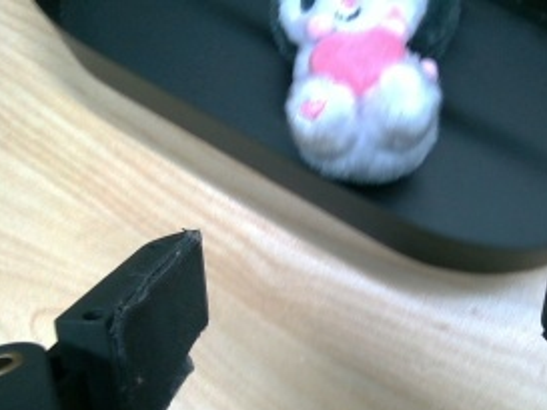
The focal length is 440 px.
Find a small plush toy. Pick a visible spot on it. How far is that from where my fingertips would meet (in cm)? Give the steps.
Where the fingertips would meet: pixel (374, 265), depth ≈ 11.2 cm
Small plush toy: pixel (363, 105), depth ≈ 14.1 cm
Forward = object depth - fingertip depth = 14.1 - 11.2 = 2.9 cm
Right of the fingertips ≈ -0.1 cm
Down from the fingertips ≈ -5.0 cm
Straight-line distance = √(forward² + right² + down²) = √(2.9² + (-0.1)² + (-5.0)²) = 5.8 cm
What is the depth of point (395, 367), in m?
0.156
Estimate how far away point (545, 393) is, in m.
0.153
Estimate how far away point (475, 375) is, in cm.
15.5
